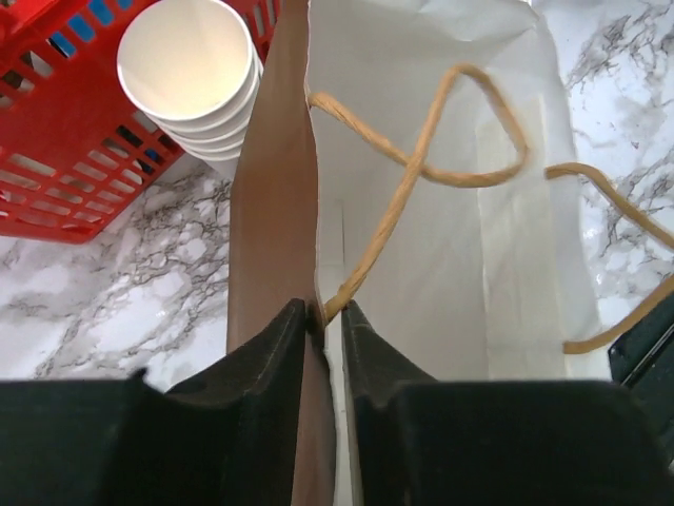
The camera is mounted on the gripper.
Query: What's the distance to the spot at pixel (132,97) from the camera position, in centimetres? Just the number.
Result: 25.8
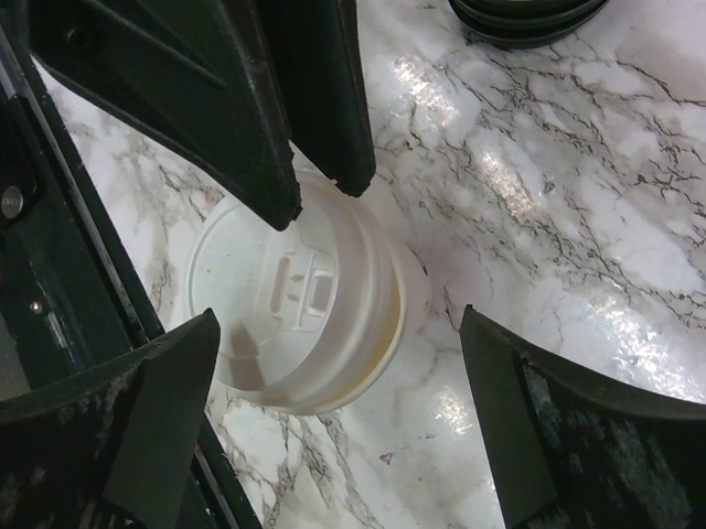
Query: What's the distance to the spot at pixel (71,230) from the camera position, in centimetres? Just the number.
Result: 37.7
